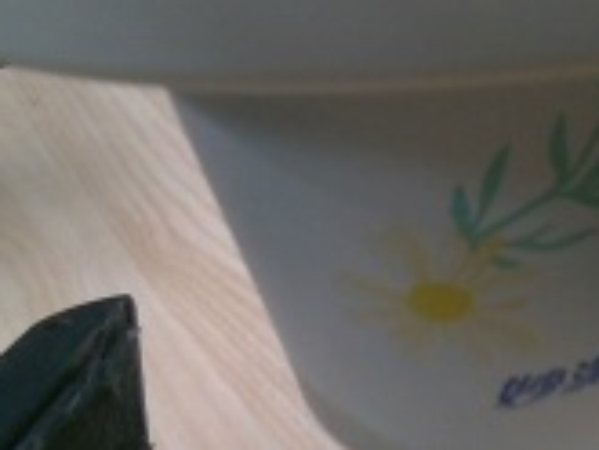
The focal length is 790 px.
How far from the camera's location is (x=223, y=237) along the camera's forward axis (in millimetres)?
306

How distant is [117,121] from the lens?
15.30 inches

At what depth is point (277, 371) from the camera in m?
0.248

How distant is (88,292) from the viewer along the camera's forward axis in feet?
0.963

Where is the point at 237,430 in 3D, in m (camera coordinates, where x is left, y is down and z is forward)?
(0.018, 0.061, 0.232)

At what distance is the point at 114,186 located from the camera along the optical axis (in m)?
0.346

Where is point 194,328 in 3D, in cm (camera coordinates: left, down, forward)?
(3.5, 3.5, 26.9)

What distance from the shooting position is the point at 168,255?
303 mm

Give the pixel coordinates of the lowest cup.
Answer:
[477, 281]

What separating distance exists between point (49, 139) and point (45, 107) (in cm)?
3.4

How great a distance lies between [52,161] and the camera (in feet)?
1.213

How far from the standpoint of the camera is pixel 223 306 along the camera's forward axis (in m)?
0.275
